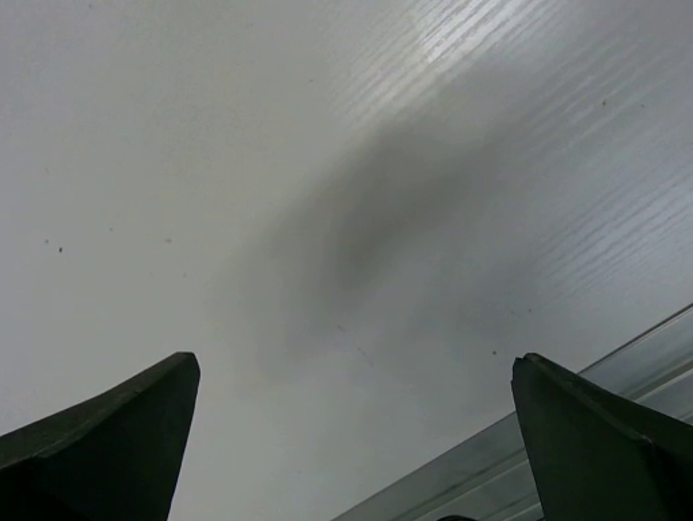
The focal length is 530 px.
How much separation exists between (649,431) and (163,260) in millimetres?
257

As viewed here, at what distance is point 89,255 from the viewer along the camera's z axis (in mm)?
300

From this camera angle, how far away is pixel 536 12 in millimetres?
213

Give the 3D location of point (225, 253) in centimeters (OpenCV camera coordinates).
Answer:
(-6.3, -0.3, 28.1)

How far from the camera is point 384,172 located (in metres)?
0.248

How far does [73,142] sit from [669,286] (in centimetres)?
30.1

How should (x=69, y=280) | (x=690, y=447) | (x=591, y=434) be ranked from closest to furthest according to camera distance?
(x=690, y=447), (x=591, y=434), (x=69, y=280)

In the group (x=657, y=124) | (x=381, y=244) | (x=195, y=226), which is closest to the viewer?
(x=657, y=124)

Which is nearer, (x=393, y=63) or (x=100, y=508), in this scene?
(x=100, y=508)

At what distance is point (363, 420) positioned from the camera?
296 mm

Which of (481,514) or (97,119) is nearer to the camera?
(97,119)

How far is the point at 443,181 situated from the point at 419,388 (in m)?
0.112

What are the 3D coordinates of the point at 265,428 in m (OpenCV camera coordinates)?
(-0.048, 0.101, 0.314)

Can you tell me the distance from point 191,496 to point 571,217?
292mm

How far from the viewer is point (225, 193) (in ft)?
0.883

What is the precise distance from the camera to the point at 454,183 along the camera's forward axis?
0.242m

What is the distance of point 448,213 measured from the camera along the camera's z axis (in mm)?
247

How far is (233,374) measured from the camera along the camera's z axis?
30.6cm

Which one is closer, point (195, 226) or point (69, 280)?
point (195, 226)

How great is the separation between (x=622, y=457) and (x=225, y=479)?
30.0 centimetres

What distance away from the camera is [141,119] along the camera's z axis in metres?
0.266

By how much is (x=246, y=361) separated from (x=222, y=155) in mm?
115

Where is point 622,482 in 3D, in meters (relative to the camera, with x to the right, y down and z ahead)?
(0.046, 0.037, 0.084)
